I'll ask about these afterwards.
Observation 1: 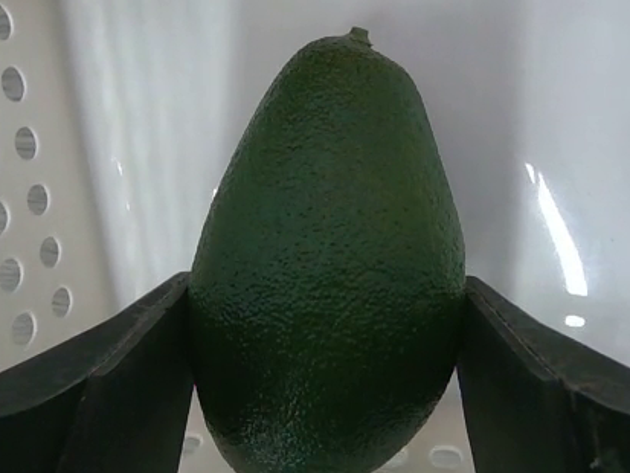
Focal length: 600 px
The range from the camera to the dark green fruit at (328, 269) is 11.0 centimeters.
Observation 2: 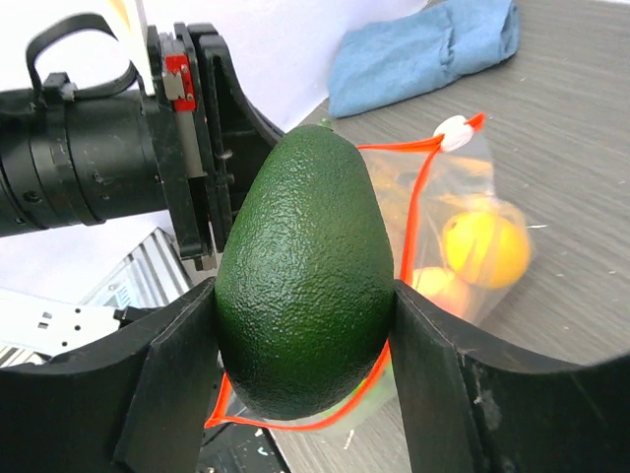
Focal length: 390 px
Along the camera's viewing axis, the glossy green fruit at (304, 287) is 11.2 centimeters out.
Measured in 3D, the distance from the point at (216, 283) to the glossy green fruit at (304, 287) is 3.4 centimeters.
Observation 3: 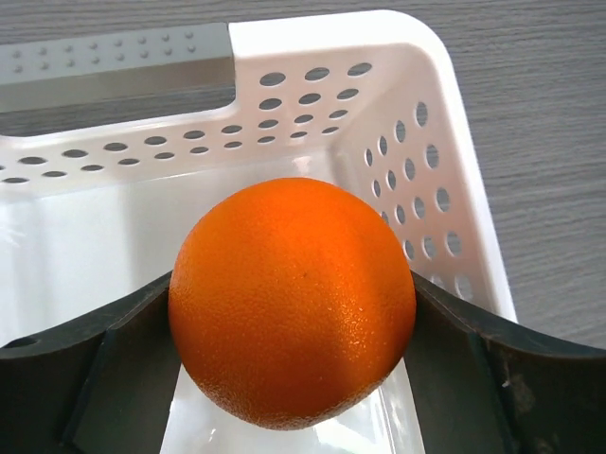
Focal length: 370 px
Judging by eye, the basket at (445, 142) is 11.6 centimeters from the camera.
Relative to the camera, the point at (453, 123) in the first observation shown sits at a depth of 15.0 centimeters.
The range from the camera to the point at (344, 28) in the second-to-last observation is 70.7 centimeters.
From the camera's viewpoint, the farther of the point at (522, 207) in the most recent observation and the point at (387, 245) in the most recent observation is the point at (522, 207) in the most recent observation.
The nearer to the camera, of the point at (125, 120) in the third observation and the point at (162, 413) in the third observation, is the point at (162, 413) in the third observation.
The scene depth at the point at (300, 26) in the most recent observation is 11.0 centimeters.
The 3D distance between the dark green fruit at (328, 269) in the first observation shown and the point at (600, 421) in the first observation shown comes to 5.5 centimeters.
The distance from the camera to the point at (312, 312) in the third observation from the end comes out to 11.0 centimeters.
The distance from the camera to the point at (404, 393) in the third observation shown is 17.8 centimeters.
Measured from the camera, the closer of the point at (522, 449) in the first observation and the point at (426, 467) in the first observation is the point at (522, 449) in the first observation.
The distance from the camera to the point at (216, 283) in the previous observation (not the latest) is 12.8 centimeters.
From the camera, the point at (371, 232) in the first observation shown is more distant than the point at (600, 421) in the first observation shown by 4.5 centimeters.
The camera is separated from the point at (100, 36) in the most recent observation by 10.0 centimeters.
